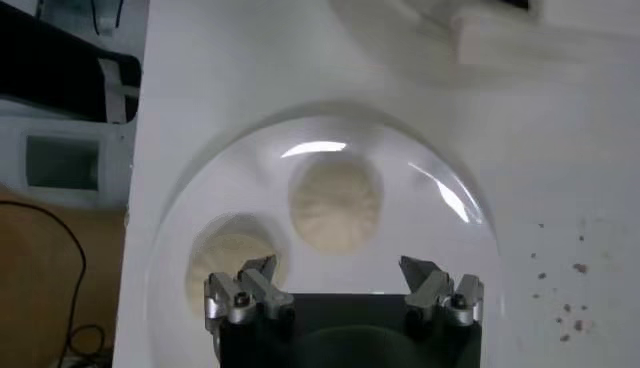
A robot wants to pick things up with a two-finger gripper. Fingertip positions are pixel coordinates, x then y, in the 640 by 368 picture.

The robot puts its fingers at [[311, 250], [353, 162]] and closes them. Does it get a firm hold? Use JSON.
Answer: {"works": true}

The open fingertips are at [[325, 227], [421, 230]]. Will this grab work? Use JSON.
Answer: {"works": false, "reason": "finger_hits_object"}

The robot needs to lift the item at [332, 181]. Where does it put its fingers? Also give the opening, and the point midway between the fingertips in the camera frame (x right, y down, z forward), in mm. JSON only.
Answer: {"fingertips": [[285, 212], [383, 209]], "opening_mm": 90, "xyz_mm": [10, 24, 301]}

